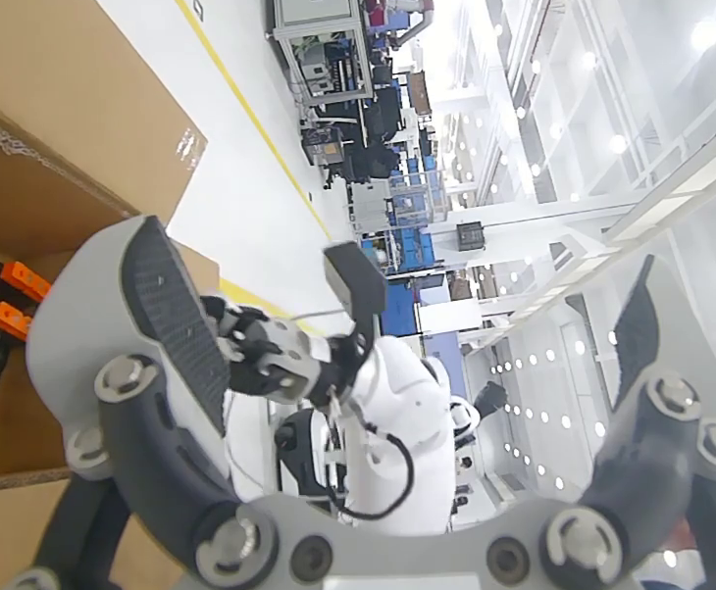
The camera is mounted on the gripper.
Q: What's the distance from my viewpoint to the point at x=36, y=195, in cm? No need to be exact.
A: 42 cm
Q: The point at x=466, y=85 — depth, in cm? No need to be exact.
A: 603 cm
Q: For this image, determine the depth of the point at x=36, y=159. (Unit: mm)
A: 369 mm
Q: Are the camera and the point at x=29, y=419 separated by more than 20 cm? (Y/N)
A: Y
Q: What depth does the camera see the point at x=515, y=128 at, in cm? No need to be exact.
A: 565 cm
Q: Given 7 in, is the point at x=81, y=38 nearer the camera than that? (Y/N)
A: N
